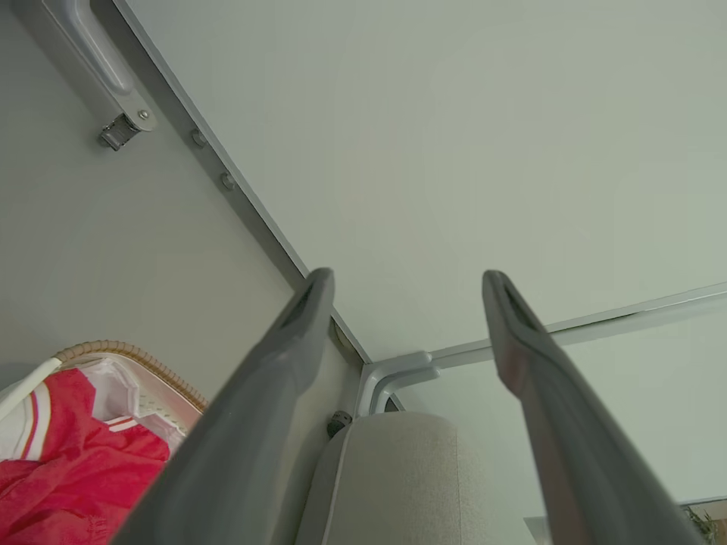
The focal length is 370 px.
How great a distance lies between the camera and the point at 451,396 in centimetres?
103.8

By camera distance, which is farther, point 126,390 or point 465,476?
point 465,476

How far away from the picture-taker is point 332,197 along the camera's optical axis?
76.7cm

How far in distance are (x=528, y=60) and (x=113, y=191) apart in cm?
69.1

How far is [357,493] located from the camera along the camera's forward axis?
633 mm

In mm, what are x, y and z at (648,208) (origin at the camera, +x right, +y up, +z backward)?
(535, 122, -636)

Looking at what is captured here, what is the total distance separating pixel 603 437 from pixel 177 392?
0.48 meters

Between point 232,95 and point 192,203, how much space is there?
0.22 m

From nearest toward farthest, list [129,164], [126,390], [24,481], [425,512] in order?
1. [24,481]
2. [126,390]
3. [425,512]
4. [129,164]

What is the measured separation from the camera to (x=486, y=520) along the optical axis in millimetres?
610

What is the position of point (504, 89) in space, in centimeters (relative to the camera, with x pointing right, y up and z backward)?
(23.4, 30.4, -59.6)

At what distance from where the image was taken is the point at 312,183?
29.88 inches

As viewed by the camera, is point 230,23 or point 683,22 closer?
point 683,22

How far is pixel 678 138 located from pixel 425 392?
0.83 m

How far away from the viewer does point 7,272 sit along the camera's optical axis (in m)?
0.46

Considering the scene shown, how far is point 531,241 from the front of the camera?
736mm

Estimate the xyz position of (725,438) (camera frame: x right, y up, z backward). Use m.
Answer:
(1.084, -0.499, -0.939)

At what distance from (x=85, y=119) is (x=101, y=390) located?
0.45m

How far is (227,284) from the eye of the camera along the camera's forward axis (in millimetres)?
770

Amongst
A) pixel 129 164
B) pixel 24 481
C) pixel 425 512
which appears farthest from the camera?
pixel 129 164

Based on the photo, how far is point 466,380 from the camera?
99.3 cm

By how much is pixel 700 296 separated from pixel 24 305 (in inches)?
45.86

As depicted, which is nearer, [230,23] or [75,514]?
[75,514]
